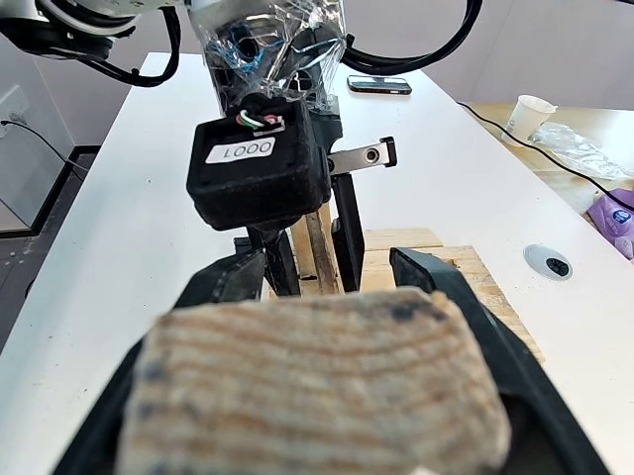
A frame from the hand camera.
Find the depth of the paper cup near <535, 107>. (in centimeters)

57.8 cm.

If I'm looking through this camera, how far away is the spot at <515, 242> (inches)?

15.1 in.

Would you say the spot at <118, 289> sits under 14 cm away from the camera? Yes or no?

No.

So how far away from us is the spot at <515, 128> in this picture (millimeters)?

607 mm.

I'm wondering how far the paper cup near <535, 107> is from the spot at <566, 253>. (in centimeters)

36.0 cm.

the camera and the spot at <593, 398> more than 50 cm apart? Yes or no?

No.

